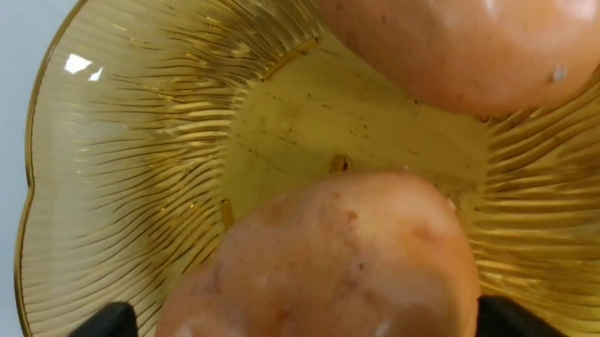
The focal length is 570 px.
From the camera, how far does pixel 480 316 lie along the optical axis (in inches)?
4.34

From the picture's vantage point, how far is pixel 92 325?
0.108m

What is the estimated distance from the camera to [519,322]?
10.7 cm

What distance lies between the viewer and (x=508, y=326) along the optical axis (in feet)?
0.354
